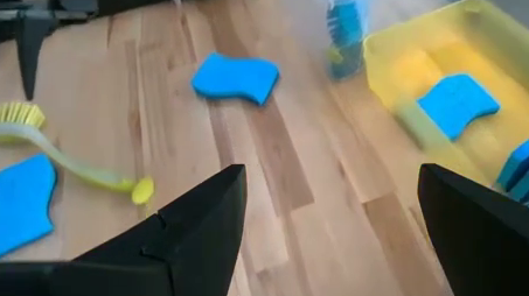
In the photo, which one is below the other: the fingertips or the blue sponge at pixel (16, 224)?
the blue sponge at pixel (16, 224)

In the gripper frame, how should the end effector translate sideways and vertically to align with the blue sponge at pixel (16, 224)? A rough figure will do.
left 0.31 m, down 0.19 m

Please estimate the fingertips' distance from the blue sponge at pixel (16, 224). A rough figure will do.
0.44 m

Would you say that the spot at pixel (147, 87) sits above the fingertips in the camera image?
yes

